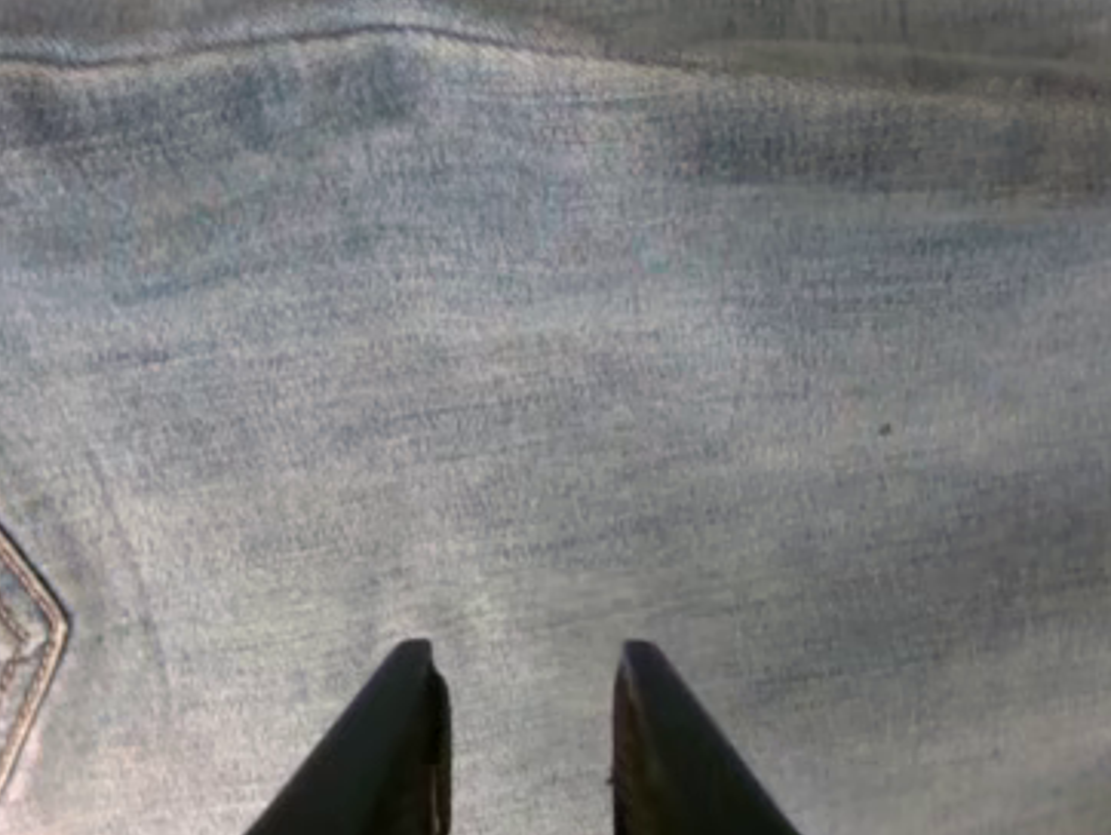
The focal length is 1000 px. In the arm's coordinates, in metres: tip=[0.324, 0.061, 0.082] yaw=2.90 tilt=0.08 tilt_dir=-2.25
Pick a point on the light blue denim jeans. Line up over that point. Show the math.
Light blue denim jeans: pixel (529, 222)
Where the gripper would land: (514, 333)
Gap right in the image ≈ 0.002 m
Gap up in the image ≈ 0.021 m
Image right, in the arm's axes = (cos(yaw), sin(yaw)) = (cos(2.90), sin(2.90)) = (-0.971, 0.239)
Image up, in the arm's axes = (-sin(yaw), cos(yaw)) = (-0.239, -0.971)
Move = gap right * image right + gap up * image up = 0.002 * (-0.971, 0.239) + 0.021 * (-0.239, -0.971) = (-0.007, -0.020) m
New position = tip + move = (0.324, 0.061) + (-0.007, -0.020) = (0.317, 0.041) m
Distance to move = sqrt((-0.007)^2 + (-0.020)^2) = 0.021 m
Lined up before the move (within 0.02 m)? 0.021 >= 0.02, so no
